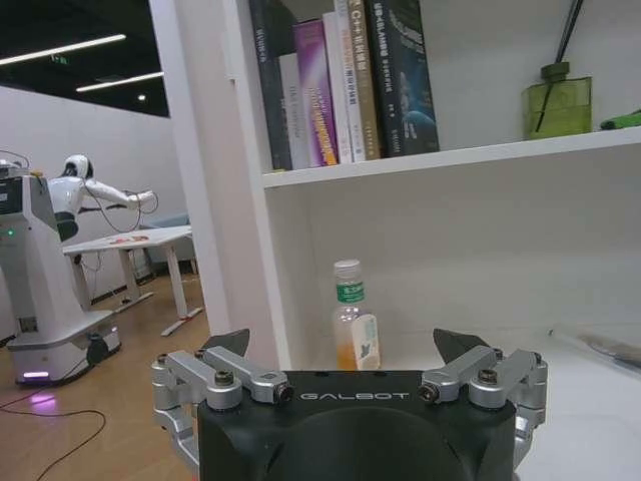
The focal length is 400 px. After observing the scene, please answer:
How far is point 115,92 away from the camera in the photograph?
6014 mm

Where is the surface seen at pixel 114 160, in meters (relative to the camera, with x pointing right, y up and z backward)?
(-2.539, 1.036, -4.773)

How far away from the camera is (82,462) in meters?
1.694

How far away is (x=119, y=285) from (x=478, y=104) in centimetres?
482.4

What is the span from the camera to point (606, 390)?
1.750ft

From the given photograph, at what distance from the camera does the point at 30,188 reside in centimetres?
231.3

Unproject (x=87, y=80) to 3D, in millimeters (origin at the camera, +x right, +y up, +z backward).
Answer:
(-3461, 2429, -5741)

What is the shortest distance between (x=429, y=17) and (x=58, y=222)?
273.0cm

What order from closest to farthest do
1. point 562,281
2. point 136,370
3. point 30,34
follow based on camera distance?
point 562,281 → point 136,370 → point 30,34

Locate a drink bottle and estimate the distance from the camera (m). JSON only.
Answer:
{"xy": [352, 331], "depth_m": 0.566}

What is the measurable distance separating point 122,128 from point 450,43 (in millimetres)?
5225

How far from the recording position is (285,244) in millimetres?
616

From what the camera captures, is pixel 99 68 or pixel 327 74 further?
pixel 99 68

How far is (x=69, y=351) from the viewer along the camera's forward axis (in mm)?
2451

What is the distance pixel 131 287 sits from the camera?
406.8cm

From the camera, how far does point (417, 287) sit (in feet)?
2.529

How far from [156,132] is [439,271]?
224.40 inches

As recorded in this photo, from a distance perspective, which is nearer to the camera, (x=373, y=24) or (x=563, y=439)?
(x=563, y=439)
